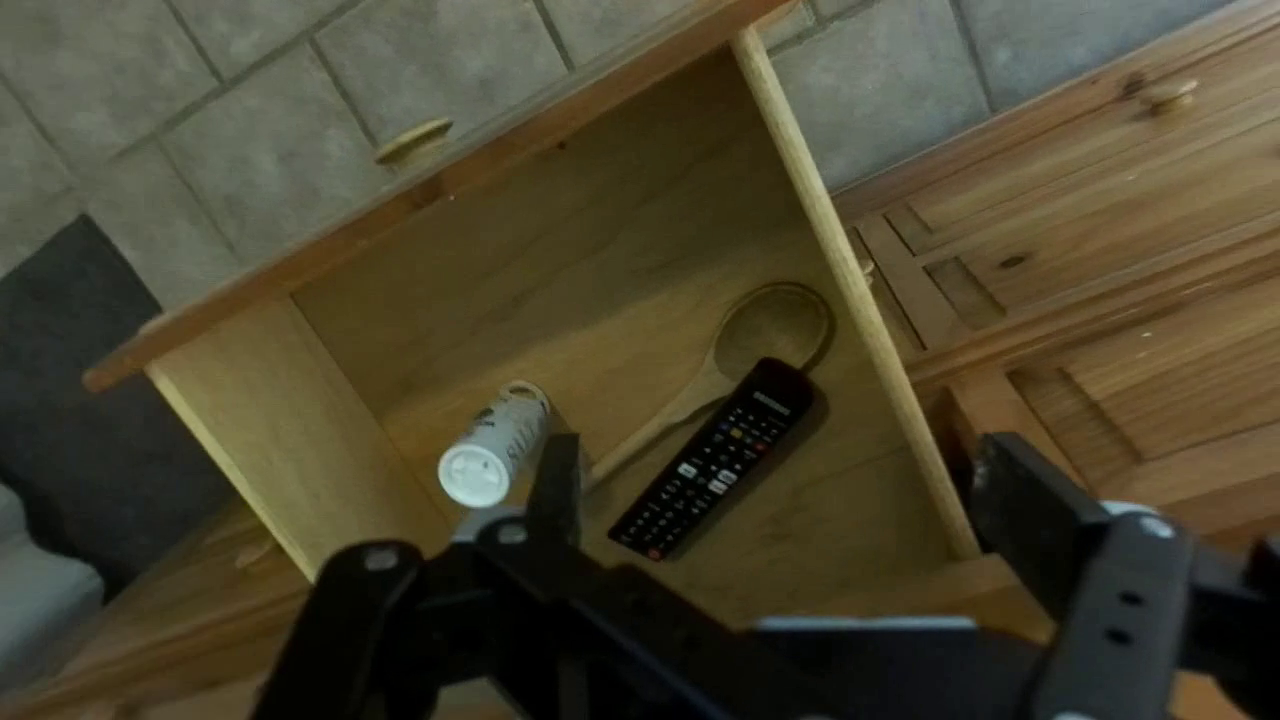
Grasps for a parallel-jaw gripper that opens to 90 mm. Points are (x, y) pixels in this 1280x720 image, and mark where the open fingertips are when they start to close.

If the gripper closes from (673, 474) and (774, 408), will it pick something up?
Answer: No

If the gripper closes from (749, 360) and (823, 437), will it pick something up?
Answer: No

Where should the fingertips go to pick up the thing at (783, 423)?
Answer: [[662, 438], [739, 490]]

